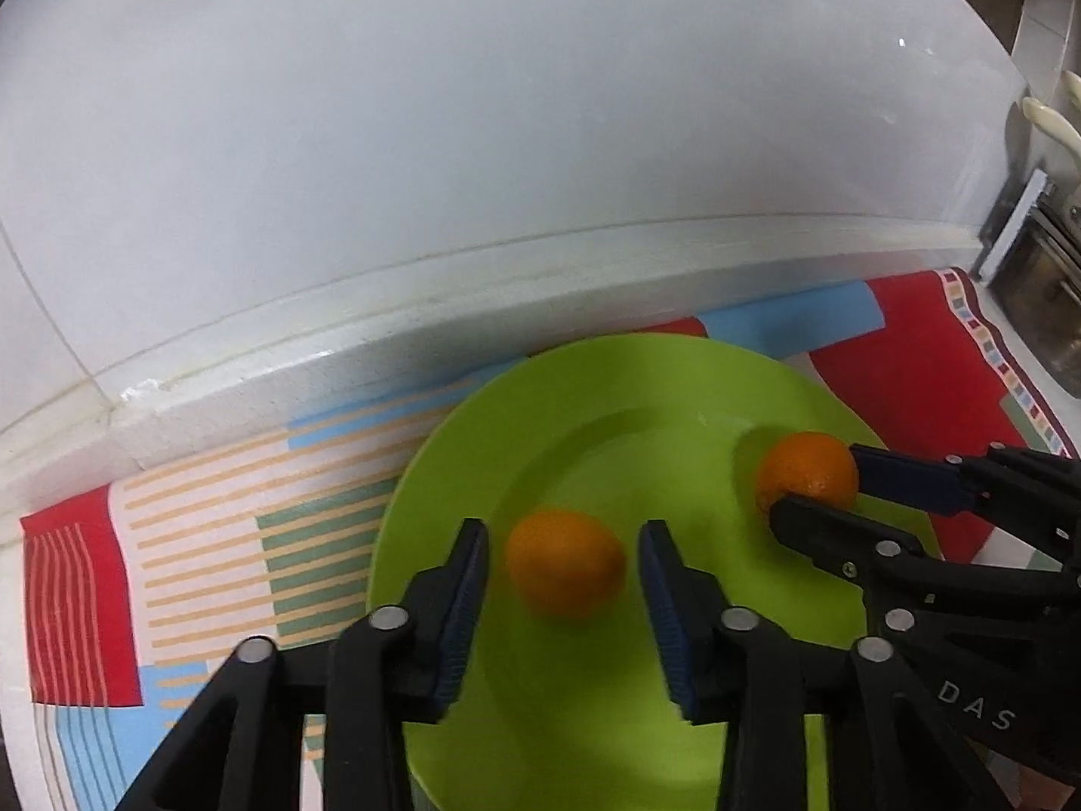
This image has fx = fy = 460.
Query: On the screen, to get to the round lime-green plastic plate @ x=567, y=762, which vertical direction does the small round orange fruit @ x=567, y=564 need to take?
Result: down
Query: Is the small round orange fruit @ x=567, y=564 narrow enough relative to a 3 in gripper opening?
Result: Yes.
